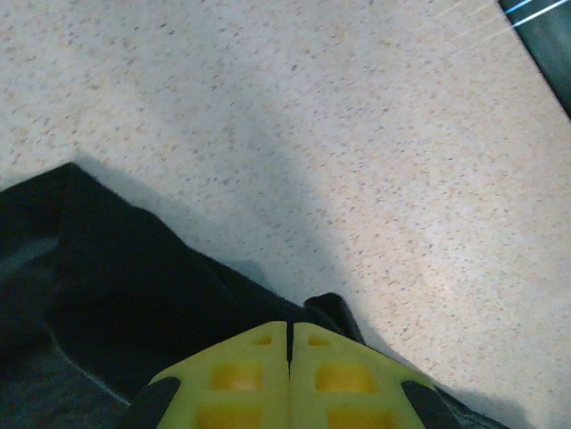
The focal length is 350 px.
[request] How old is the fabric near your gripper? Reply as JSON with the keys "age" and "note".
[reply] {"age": null, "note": "The photo can't show how old the fabric is."}
[request] The surface at <307, 93> nearer to the lens than the surface at <180, 14>? (yes/no)
[reply] No.
[request] Would the surface at <466, 58> be more than 530 millimeters from the camera in this shot? (yes/no)
[reply] No.
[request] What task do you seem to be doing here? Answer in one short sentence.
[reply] I seem to be handling a dark cloth on a speckled surface, perhaps to pick it up or fold it.
[request] Estimate the distance from the camera to the black fabric at <107, 295>. (in mm)
[reply] 210
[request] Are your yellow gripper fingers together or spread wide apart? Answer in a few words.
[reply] Together, or very nearly so.
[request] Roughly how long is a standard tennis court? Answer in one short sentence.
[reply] A standard tennis court is about 23.8 metres (78 feet) long.
